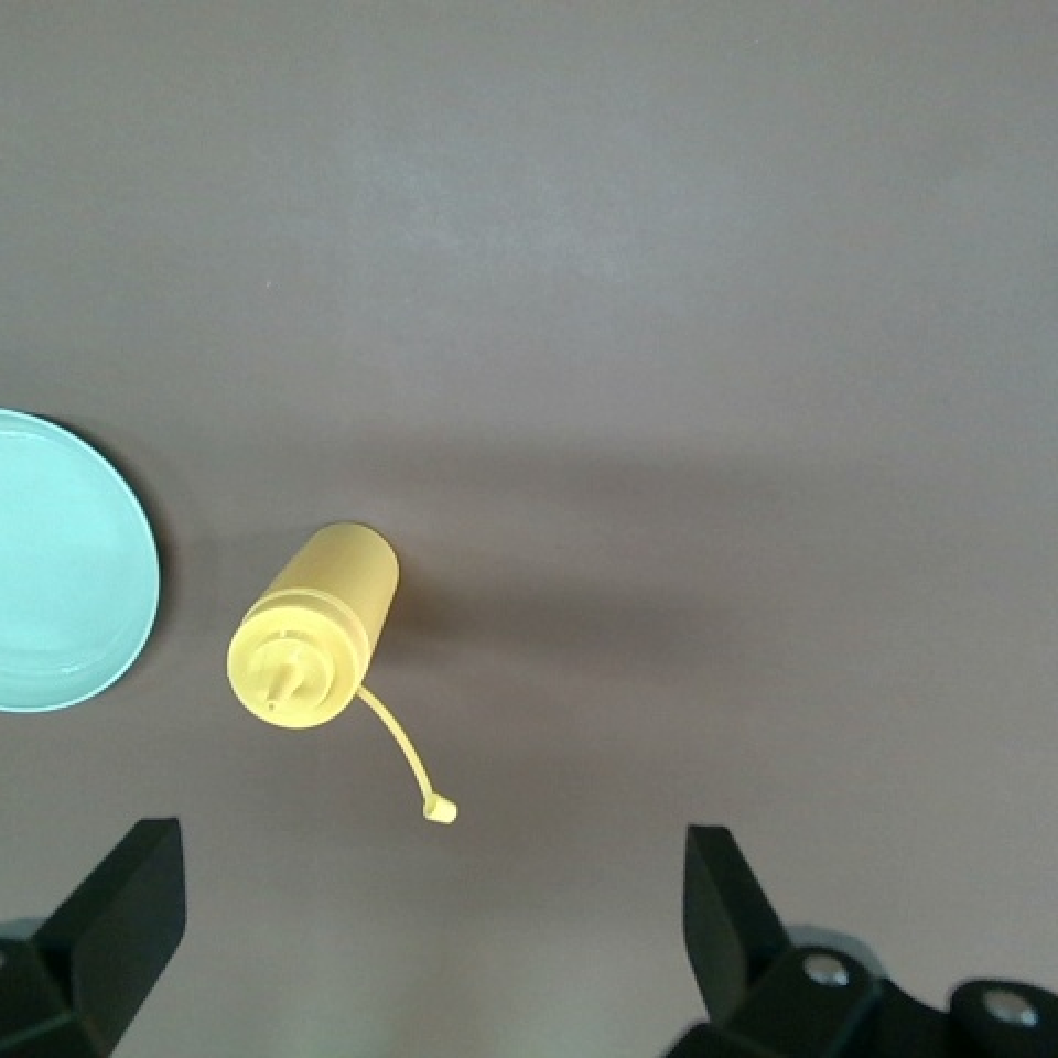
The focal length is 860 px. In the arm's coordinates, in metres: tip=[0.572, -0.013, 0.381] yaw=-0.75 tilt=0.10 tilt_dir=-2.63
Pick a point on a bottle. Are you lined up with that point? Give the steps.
Bottle: at (314, 629)
Spot straight below the gripper: (494, 497)
Offset right in the image: about -0.079 m
Offset up in the image: about -0.033 m
Image right, in the arm's axes = (cos(yaw), sin(yaw)) = (cos(-0.75), sin(-0.75)) = (0.732, -0.682)
Image up, in the arm's axes = (-sin(yaw), cos(yaw)) = (0.682, 0.732)
Move = offset right * image right + offset up * image up = -0.079 * (0.732, -0.682) + (-0.033) * (0.682, 0.732) = (-0.080, 0.030) m
Target = tip + move = (0.572, -0.013) + (-0.080, 0.030) = (0.492, 0.017) m
Length of the move = sqrt((-0.080)^2 + 0.030^2) = 0.085 m
Lined up (within 0.02 m)? 0.085 >= 0.02, so no
